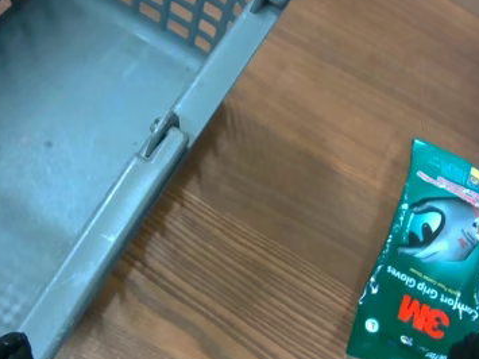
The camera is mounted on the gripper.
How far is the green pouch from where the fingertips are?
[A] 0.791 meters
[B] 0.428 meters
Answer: B
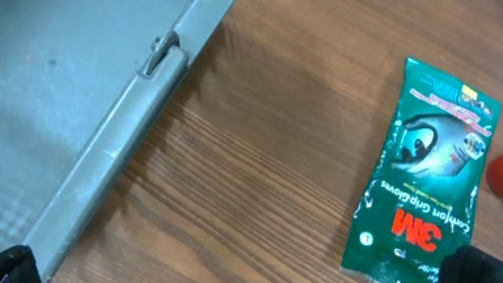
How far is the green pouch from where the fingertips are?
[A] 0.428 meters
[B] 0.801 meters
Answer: A
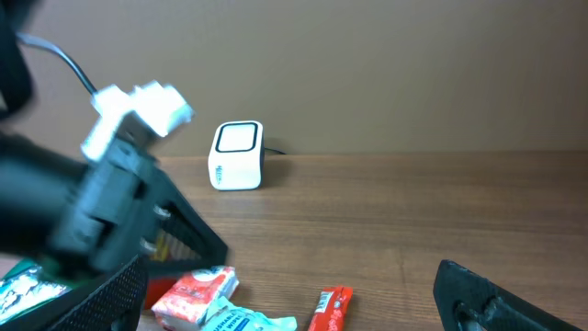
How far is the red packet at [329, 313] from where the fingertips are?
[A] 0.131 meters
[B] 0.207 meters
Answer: B
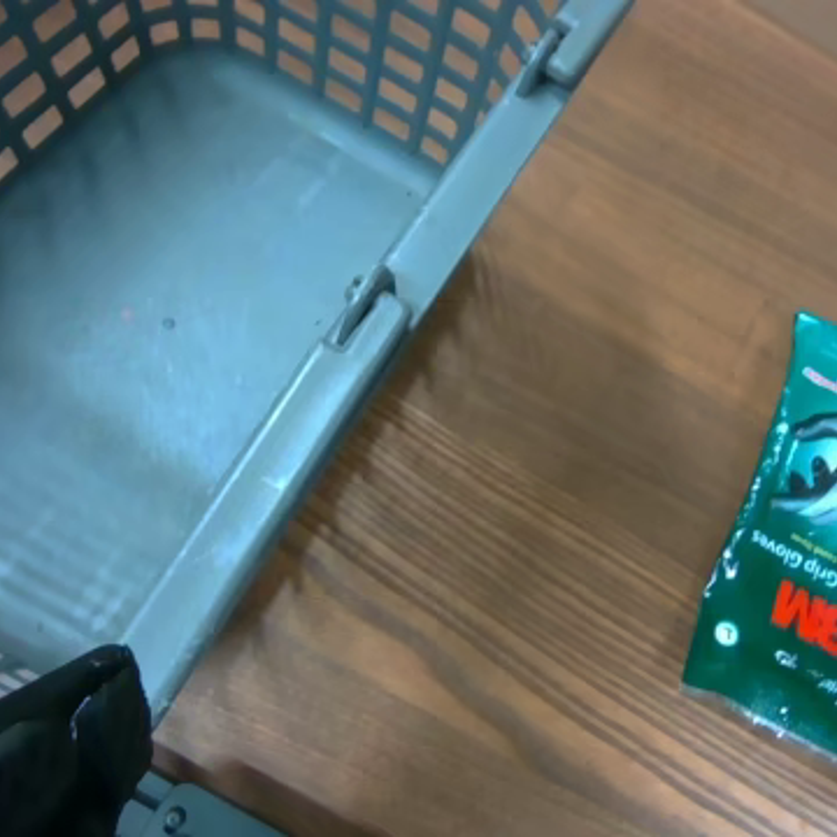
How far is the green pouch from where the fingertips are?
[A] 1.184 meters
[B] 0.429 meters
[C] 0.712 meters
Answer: B
